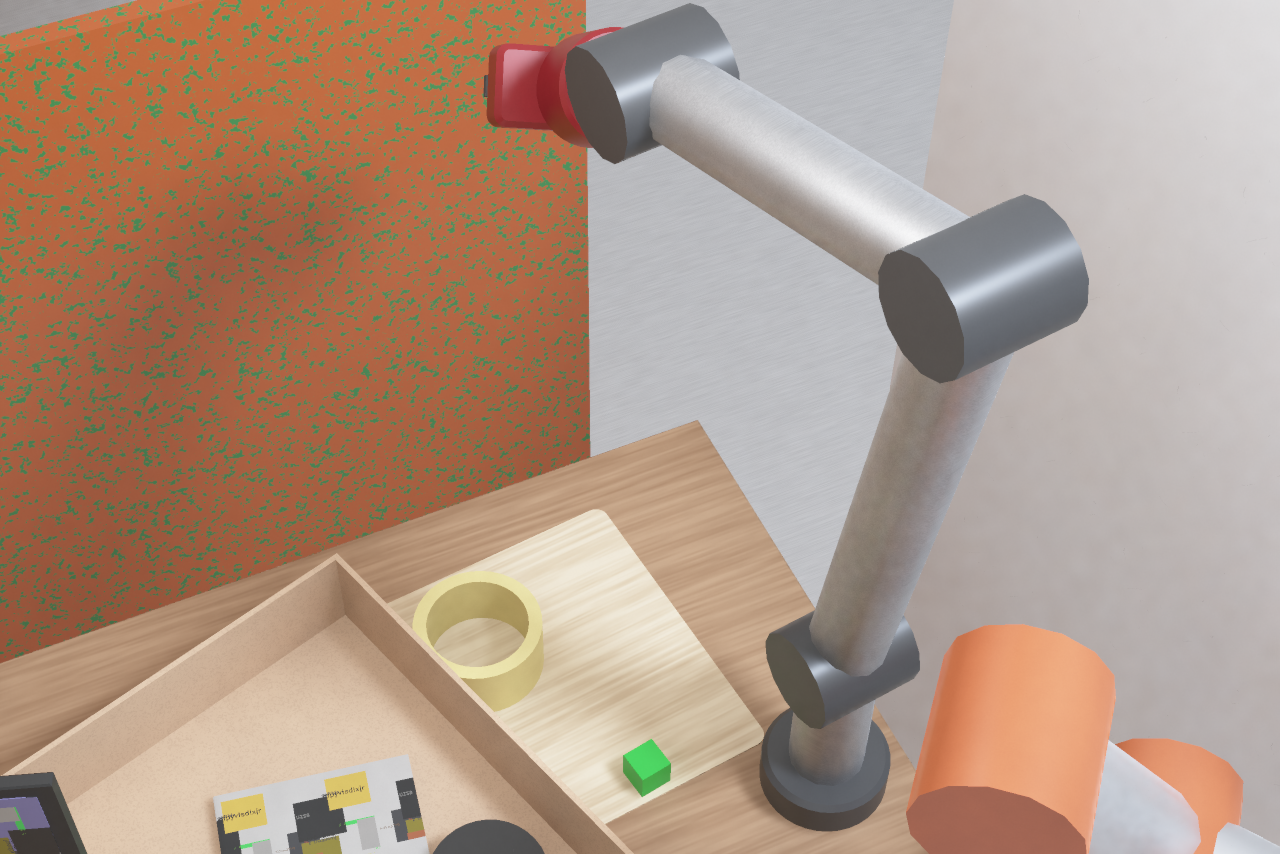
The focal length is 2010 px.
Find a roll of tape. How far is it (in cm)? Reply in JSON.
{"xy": [493, 604], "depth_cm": 153.5}
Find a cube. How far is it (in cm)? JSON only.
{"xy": [646, 767], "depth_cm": 144.0}
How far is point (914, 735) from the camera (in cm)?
201.5
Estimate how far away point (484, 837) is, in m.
1.400
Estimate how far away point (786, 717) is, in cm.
145.8
